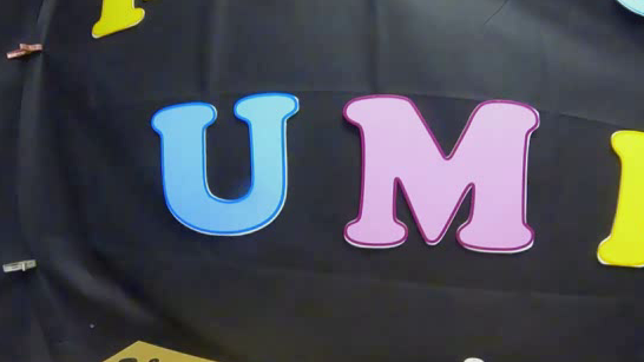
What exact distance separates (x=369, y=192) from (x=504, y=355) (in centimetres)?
46.8

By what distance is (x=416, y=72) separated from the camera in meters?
0.693

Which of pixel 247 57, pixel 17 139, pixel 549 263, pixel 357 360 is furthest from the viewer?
pixel 17 139

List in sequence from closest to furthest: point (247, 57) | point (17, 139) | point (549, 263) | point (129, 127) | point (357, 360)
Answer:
point (549, 263), point (357, 360), point (247, 57), point (129, 127), point (17, 139)

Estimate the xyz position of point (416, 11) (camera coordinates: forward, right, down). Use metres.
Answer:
(0.692, 0.193, -0.397)

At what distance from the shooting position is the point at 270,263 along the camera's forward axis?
2.532 feet

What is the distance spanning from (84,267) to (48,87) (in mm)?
674

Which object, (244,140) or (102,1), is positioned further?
(102,1)

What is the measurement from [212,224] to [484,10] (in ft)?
2.538

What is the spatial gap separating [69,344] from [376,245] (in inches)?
40.68

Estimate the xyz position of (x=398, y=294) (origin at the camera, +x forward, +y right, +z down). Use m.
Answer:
(0.702, 0.150, 0.243)

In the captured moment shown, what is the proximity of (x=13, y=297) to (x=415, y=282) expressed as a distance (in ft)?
3.638

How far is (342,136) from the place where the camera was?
72.8cm

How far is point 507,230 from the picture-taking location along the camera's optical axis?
25.51 inches

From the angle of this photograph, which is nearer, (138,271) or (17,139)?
(138,271)

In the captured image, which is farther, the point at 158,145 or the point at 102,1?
the point at 102,1

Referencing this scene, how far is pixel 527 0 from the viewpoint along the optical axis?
634mm

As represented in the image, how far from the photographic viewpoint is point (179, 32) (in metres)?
0.838

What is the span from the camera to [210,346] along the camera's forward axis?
83.0cm

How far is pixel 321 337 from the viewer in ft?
2.444

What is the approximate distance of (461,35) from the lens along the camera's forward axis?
0.671 meters

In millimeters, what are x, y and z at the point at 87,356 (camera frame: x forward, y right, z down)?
(934, -740, 608)

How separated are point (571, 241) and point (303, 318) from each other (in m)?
0.574
